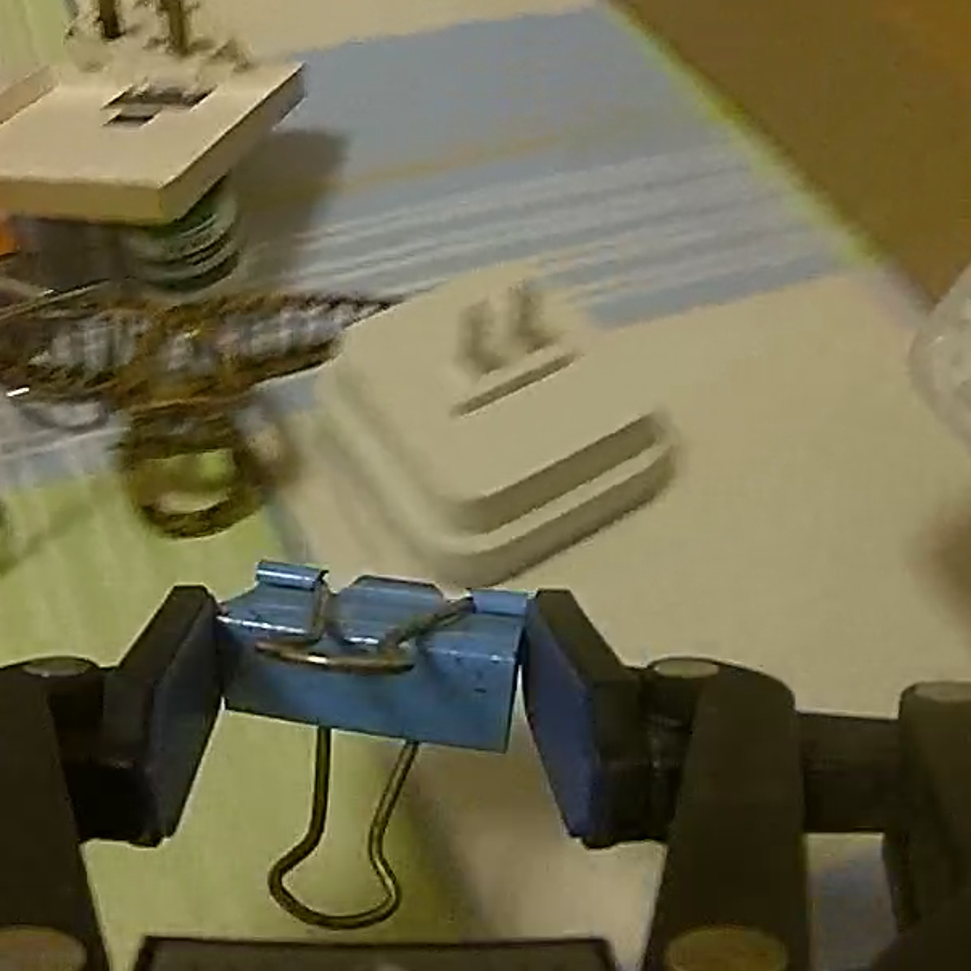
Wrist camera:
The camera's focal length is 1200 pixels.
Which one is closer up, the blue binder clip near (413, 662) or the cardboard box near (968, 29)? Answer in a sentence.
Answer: Between the blue binder clip near (413, 662) and the cardboard box near (968, 29), the one closer to the camera is the blue binder clip.
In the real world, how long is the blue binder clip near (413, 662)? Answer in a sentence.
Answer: The span of the blue binder clip near (413, 662) along its longest direction is 1.3 inches.
